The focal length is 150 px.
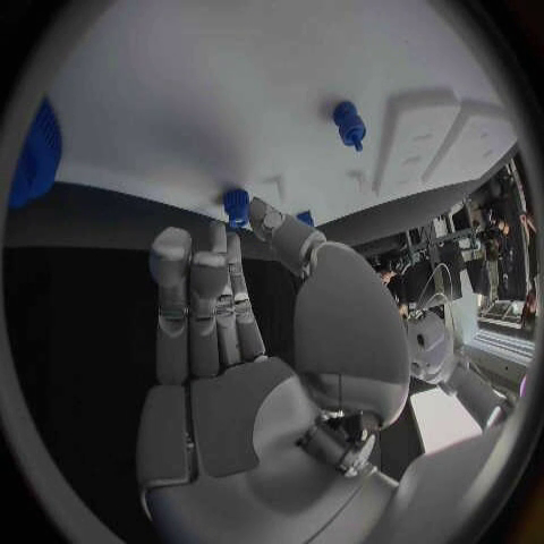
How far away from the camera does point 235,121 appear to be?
6.1 centimetres

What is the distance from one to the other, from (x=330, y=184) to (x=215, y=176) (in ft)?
0.33

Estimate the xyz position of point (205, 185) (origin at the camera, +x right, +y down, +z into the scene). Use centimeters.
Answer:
(-4.5, -5.1, 10.1)

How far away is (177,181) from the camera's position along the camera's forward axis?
0.09 metres

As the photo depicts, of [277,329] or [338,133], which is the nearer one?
[338,133]

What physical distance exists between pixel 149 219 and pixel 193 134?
10.7 centimetres

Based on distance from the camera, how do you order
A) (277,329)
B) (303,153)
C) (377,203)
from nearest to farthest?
(303,153)
(377,203)
(277,329)

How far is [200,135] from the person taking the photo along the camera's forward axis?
63mm

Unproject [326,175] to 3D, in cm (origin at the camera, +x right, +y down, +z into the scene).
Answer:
(5.1, -6.6, 11.5)

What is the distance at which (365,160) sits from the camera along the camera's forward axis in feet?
0.32

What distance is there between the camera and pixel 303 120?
0.214ft

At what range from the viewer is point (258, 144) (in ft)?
0.26

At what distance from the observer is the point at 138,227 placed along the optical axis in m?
0.13

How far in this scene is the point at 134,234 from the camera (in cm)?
14.2

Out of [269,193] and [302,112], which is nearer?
[302,112]

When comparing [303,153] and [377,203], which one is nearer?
[303,153]

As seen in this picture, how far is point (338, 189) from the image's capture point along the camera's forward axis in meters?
0.14

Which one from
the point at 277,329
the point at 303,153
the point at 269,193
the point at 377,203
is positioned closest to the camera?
the point at 303,153

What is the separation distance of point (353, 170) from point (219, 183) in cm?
11.1

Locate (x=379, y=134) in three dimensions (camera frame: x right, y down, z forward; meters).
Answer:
(0.075, -0.074, 0.070)

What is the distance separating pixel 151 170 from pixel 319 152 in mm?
109

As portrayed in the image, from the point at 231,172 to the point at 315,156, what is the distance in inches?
2.33

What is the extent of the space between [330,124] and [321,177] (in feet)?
0.17
